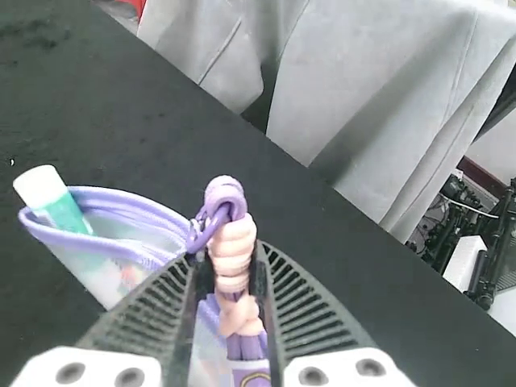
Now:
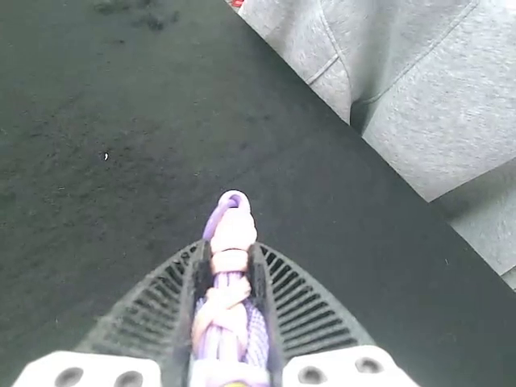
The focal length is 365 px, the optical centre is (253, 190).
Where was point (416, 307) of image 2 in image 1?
[303, 250]
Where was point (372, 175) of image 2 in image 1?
[259, 152]
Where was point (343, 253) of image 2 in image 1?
hidden
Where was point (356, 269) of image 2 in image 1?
hidden
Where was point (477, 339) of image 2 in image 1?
[354, 267]
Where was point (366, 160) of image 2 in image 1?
[252, 141]
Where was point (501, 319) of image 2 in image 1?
[373, 250]
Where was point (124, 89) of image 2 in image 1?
[23, 103]
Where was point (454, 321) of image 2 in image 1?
[334, 256]
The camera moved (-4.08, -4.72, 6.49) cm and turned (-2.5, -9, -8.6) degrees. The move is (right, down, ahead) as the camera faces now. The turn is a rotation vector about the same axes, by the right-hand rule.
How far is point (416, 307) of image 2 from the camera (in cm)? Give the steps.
Same point in image 1: (303, 250)
Lens distortion: small
Without the rotation = (303, 250) rotated by (2.5, 9, 8.6) degrees = (354, 247)
Shift in x = 354 − 416 = -62 px
Pixels from centre = 354 − 253 = 101 px
Depth = (focal length × move right − pixels from centre × move ahead) / shift = (365 × (-4.08) − 101 × 6.49) / (-62) = (-1489.2 − 655.49) / (-62) = -2144.69 / (-62) = 34.6 cm
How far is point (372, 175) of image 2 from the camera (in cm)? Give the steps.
Same point in image 1: (259, 152)
Lens distortion: small
Without the rotation = (259, 152) rotated by (2.5, 9, 8.6) degrees = (324, 141)
Shift in x = 324 − 372 = -48 px
Pixels from centre = 324 − 253 = 71 px
Depth = (focal length × move right − pixels from centre × move ahead) / shift = (365 × (-4.08) − 71 × 6.49) / (-48) = (-1489.2 − 460.79) / (-48) = -1949.99 / (-48) = 40.6 cm
